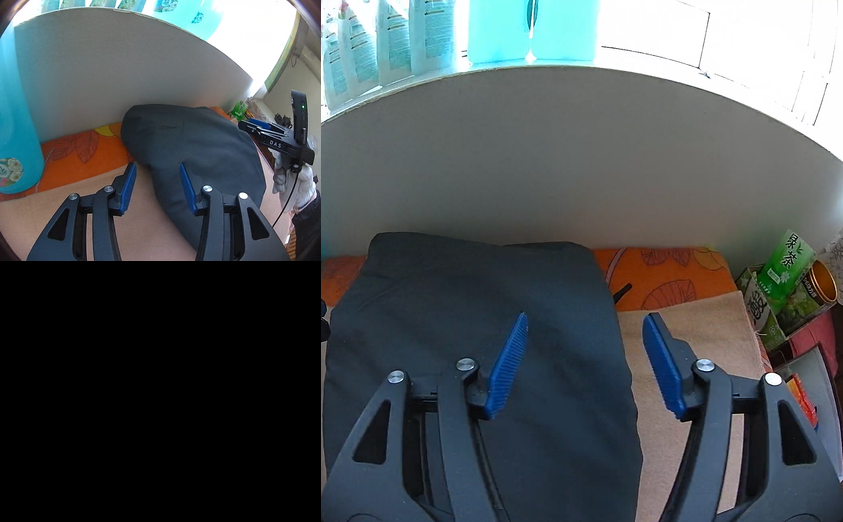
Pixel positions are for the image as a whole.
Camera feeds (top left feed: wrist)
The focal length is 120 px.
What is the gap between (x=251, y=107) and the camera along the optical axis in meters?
0.661

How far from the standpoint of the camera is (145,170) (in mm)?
163

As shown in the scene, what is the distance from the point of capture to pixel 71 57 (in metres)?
0.094

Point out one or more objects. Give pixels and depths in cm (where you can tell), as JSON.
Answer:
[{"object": "dark grey pants", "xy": [196, 144]}, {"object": "orange leaf-print cloth", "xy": [76, 148], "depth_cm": 14.8}, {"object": "turquoise bottle", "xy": [16, 120]}]

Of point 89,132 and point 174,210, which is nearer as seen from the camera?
point 174,210

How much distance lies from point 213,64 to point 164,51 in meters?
0.142

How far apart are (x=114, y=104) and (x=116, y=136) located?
0.052m

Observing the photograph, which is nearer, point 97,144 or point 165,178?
point 165,178

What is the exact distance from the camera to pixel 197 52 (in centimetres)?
18.5

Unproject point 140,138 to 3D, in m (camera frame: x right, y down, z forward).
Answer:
(-0.027, 0.007, 0.175)

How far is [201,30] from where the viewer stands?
8.83 inches

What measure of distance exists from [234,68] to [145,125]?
0.322 metres

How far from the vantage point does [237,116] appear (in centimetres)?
44.3

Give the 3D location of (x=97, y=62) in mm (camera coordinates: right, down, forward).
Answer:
(-75, -86, 121)

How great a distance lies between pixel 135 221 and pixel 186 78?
255mm

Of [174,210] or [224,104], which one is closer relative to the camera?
[174,210]

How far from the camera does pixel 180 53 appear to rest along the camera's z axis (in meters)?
0.174

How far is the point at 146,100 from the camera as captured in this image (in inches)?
8.77
